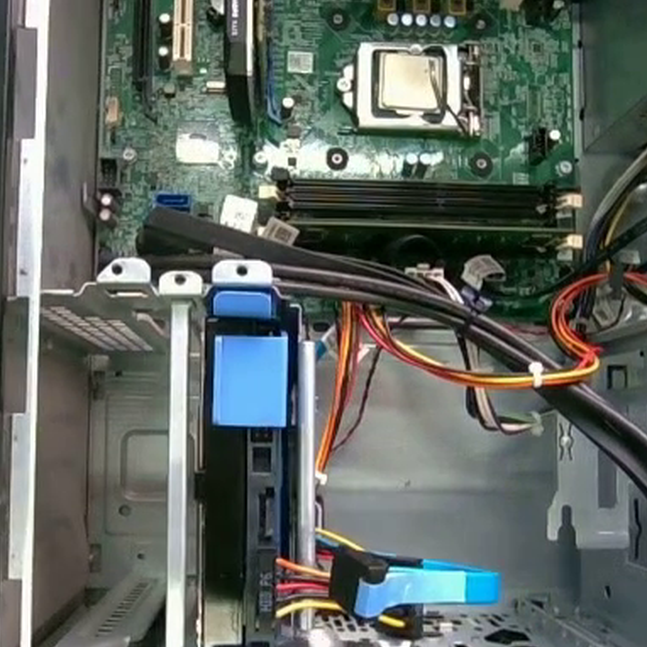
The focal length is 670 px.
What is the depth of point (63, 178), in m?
0.28
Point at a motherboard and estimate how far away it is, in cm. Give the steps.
Pixel: (392, 126)
Endpoints: (100, 143), (575, 143)
Size in the image = 575 - 100 = 475 px
True size ~ 24.4 cm
Depth = focal length * true size / size in the image = 670 * 24.4 / 475 = 34.4 cm
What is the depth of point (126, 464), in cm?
34.2
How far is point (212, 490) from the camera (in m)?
0.19
